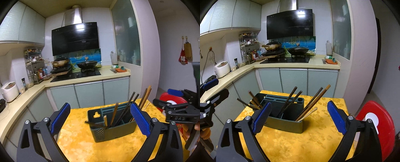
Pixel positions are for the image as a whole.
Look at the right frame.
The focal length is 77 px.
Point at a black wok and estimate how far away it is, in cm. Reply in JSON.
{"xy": [298, 50], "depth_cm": 95.8}
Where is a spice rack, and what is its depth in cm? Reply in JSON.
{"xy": [249, 48], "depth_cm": 111.3}
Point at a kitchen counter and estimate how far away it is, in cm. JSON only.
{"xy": [287, 65], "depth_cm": 91.9}
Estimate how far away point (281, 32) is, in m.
1.097
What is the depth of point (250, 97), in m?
0.973
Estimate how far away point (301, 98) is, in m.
0.273
